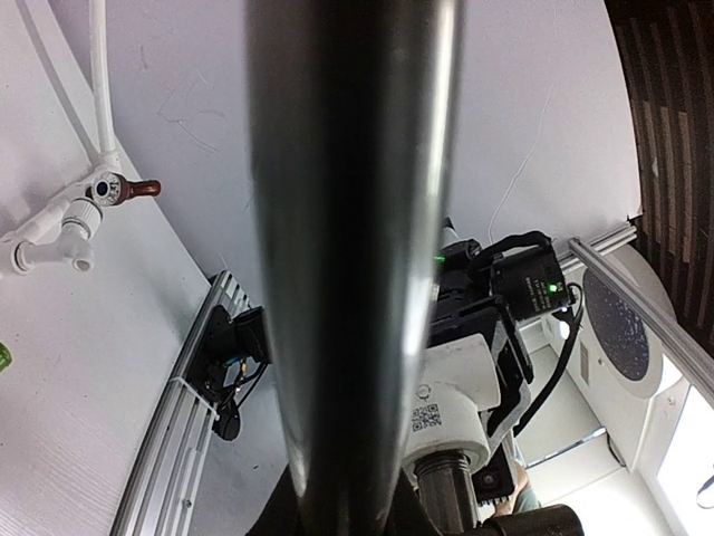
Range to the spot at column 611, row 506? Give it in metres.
3.120 m, roughly.

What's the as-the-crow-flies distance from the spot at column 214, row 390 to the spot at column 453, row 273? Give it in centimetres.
It comes to 43.3 cm.

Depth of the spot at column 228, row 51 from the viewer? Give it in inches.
Roughly 22.0 in from the viewpoint.

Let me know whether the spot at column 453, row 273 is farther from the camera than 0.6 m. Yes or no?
No

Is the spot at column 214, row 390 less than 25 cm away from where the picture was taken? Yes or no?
No

